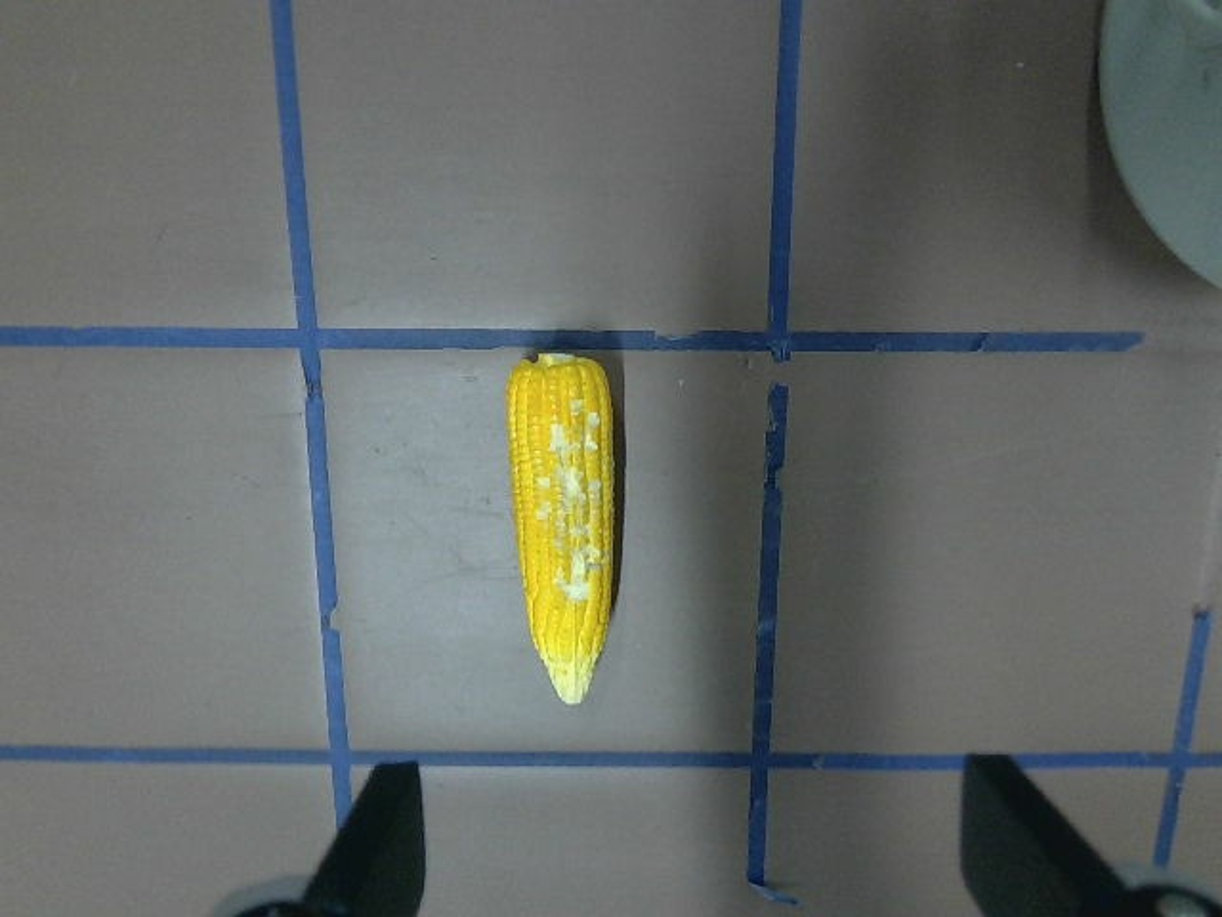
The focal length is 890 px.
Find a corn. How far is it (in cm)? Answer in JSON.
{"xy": [558, 396], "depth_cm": 40.7}
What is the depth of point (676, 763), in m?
0.504
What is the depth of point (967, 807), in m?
0.142
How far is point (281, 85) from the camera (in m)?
0.417
